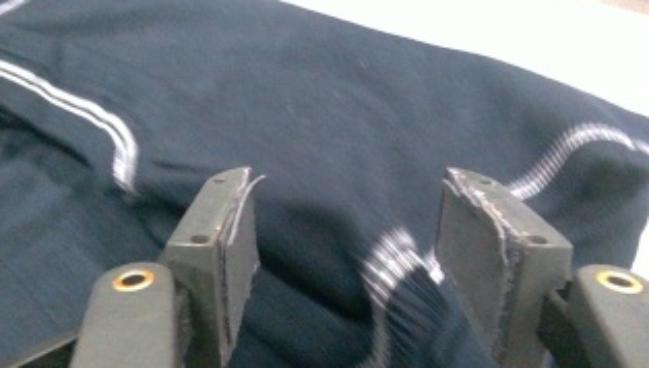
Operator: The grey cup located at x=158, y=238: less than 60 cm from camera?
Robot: I don't see any grey cup in this image.
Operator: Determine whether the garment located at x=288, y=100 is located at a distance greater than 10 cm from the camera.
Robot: Yes.
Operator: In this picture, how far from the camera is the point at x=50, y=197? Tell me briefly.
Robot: It's 20.1 cm away.
